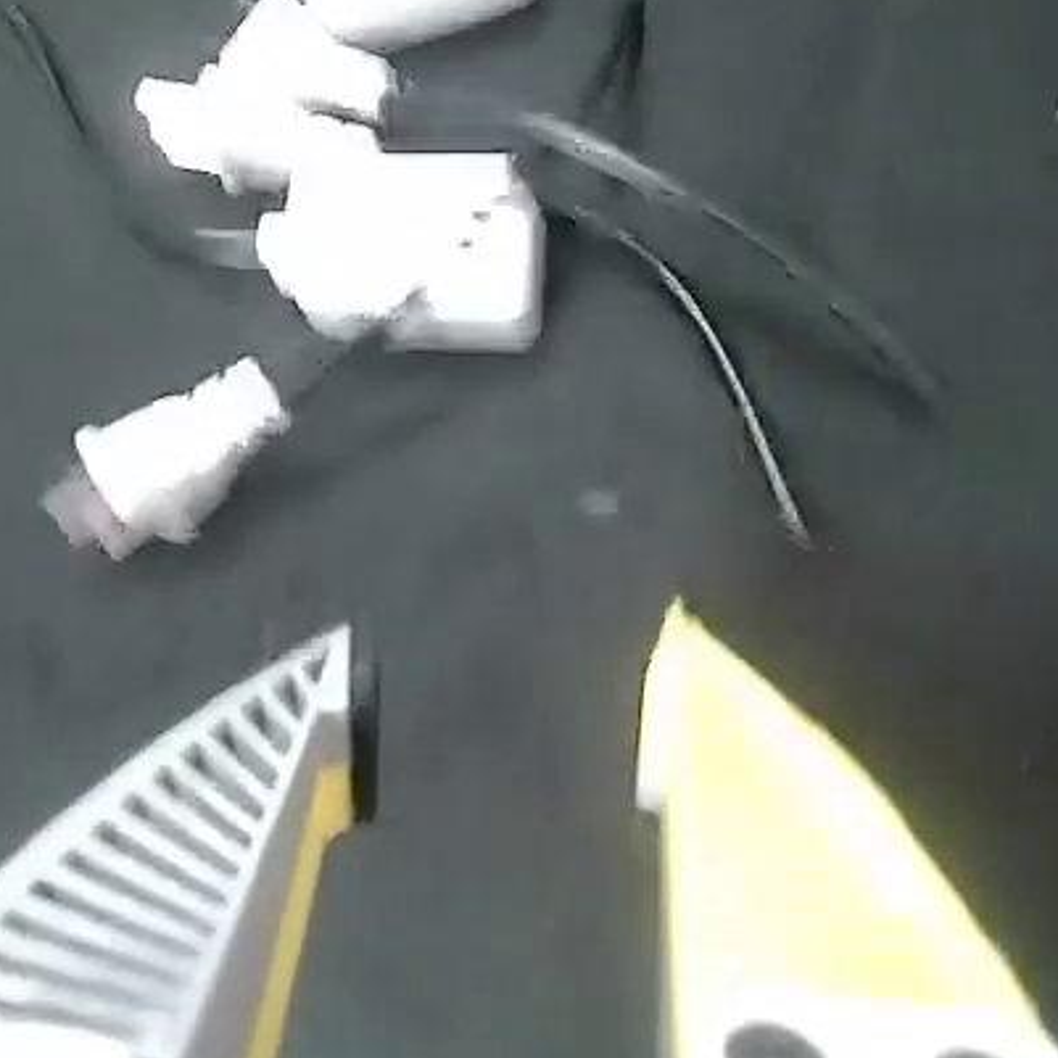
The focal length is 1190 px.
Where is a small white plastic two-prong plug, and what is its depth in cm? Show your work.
Position in the image: (159, 465)
Edge pixels: (55, 519), (287, 418)
Apparent size = √((287 - 55)² + (519 - 418)²) = 253 px
Physical size ≈ 5.4 cm
Depth = focal length × physical size / apparent size = 1190 × 5.4 / 253 = 25.4 cm
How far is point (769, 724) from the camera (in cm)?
11.6
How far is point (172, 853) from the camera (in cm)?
9.7
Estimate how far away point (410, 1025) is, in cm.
21.7
